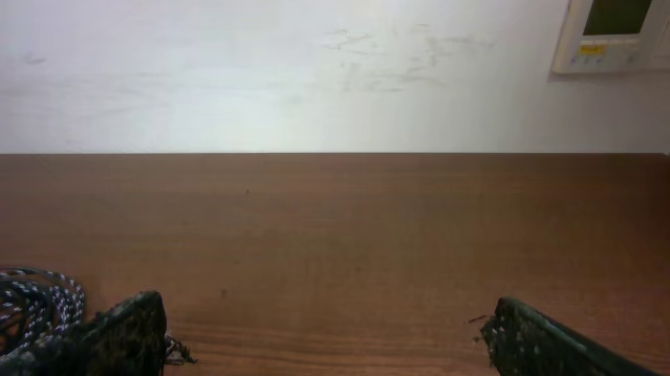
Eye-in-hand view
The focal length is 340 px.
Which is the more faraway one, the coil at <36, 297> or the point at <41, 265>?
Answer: the point at <41, 265>
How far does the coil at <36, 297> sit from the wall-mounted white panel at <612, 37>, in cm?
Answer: 79.7 cm
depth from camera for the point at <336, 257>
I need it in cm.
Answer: 38.2 cm
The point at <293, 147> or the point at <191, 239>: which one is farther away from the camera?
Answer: the point at <293, 147>
